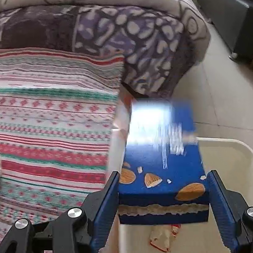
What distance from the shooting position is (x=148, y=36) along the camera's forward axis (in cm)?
42.2

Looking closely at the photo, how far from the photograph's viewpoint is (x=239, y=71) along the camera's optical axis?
0.944 meters

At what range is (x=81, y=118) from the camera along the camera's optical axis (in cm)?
31.3

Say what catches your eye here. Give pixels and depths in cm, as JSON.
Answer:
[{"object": "blue almond box", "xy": [164, 168], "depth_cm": 11.3}]

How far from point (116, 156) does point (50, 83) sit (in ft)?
0.703

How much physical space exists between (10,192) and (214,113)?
2.376ft

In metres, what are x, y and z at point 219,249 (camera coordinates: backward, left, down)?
(-0.327, -0.196, 0.282)

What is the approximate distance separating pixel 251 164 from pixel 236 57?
1.009 meters

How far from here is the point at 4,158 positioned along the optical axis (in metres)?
0.259

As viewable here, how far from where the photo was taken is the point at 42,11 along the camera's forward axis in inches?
17.74

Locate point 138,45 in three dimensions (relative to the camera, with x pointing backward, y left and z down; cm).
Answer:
(-42.7, -2.3, -19.2)

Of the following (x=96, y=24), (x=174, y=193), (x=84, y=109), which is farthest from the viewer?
(x=96, y=24)

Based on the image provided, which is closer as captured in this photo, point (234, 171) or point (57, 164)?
point (57, 164)

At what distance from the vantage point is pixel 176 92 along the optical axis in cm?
77.7

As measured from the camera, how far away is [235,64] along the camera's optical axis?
0.991 meters

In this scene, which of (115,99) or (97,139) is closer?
(97,139)

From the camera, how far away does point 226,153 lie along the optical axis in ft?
0.970

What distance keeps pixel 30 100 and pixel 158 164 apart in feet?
1.008
